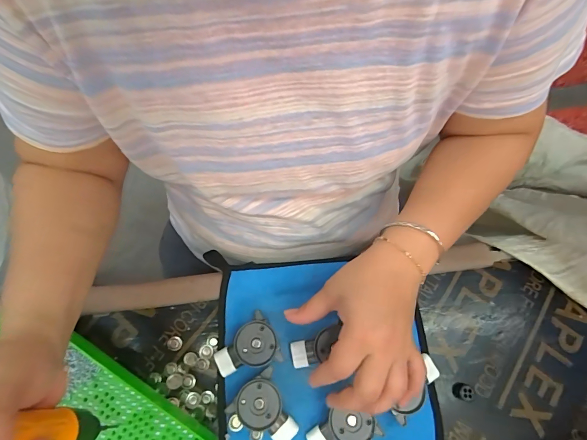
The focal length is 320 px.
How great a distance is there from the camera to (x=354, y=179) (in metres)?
0.314

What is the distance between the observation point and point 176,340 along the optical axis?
13.69 inches

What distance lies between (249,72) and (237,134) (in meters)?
0.049

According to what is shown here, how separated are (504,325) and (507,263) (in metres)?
0.075

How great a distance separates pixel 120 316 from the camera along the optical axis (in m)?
0.355

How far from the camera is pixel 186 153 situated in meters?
0.272

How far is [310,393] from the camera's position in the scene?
1.089 ft

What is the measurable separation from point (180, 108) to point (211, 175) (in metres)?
0.065

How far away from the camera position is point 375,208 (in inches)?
15.85

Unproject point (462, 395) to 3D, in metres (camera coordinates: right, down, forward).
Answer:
(0.175, 0.183, 0.339)

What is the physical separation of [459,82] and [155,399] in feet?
1.285

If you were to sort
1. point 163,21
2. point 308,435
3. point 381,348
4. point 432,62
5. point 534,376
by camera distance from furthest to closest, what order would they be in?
1. point 534,376
2. point 308,435
3. point 381,348
4. point 432,62
5. point 163,21

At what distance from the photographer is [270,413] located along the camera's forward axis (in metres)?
0.306

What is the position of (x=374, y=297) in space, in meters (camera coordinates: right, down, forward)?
(0.065, 0.062, 0.261)

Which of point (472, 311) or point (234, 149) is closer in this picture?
point (234, 149)

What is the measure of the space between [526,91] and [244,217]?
0.927 ft

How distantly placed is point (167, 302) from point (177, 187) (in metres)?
0.149

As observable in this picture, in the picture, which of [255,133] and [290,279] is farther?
[290,279]

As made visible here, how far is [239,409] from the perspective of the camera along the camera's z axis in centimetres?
30.6

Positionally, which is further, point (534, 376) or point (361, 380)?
point (534, 376)

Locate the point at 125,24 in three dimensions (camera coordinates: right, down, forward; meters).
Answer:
(-0.105, -0.122, 0.200)

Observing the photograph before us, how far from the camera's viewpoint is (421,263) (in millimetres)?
283

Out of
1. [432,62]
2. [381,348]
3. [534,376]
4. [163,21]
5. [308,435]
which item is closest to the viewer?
[163,21]
